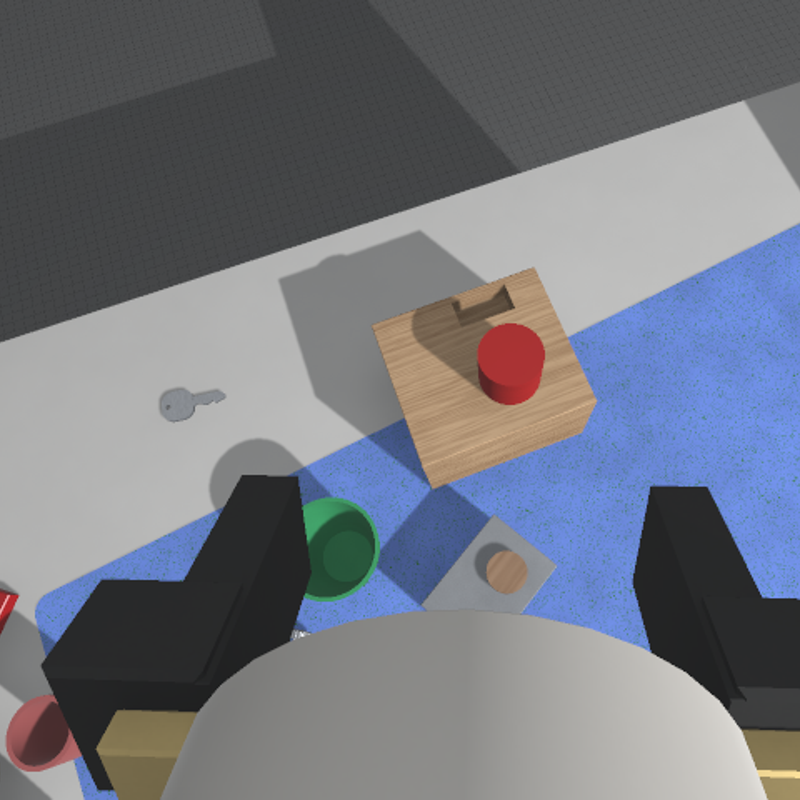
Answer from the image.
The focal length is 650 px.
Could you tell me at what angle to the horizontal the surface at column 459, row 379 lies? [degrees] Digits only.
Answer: 0
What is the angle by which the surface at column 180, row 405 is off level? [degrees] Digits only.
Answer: 0
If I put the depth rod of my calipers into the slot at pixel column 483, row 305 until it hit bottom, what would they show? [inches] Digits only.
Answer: 0.6
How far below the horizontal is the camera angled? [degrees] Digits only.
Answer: 70
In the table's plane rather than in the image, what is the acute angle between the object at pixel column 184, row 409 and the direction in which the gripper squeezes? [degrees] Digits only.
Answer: 14
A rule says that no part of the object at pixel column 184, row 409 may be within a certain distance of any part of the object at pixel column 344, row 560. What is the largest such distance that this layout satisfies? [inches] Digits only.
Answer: 5.2
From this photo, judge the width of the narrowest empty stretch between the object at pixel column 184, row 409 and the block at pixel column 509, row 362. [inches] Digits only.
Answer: 4.9
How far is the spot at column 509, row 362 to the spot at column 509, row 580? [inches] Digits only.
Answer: 5.4
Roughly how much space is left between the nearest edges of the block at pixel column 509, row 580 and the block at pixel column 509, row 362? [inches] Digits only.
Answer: 1.4
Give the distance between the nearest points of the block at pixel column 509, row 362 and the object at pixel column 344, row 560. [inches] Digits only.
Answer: 1.7
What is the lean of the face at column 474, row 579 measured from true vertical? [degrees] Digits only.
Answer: 90
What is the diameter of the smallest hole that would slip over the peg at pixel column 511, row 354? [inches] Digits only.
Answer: 1.6
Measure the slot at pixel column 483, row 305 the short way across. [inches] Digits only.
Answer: 0.7
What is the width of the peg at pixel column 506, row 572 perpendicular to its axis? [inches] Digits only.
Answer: 1.0
